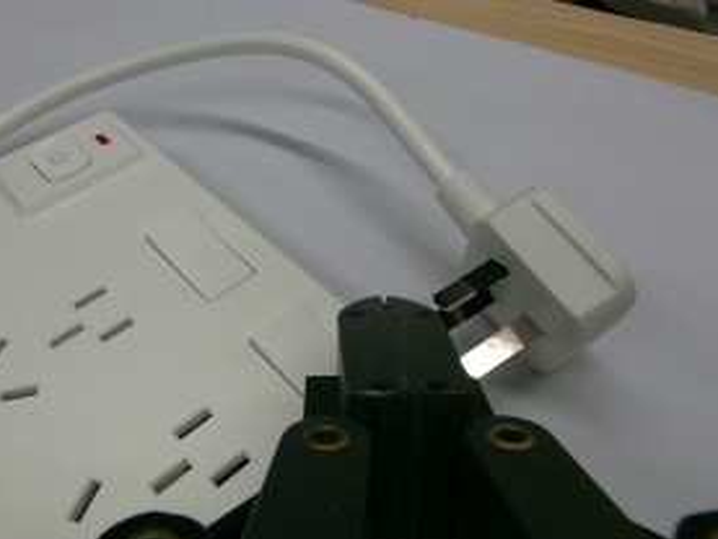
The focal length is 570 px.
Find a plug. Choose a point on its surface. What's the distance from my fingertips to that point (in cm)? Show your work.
Where the fingertips would meet: at (378, 343), depth ≈ 11.2 cm
Plug: at (550, 283), depth ≈ 11.6 cm
Forward = object depth - fingertip depth = 11.6 - 11.2 = 0.4 cm
Right of the fingertips ≈ 3.6 cm
Down from the fingertips ≈ -1.2 cm
Straight-line distance = sqrt(forward^2 + right^2 + down^2) = sqrt(0.4^2 + 3.6^2 + (-1.2)^2) = 3.8 cm
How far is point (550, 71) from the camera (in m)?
0.23
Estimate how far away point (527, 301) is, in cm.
12.5
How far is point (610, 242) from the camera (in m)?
0.17
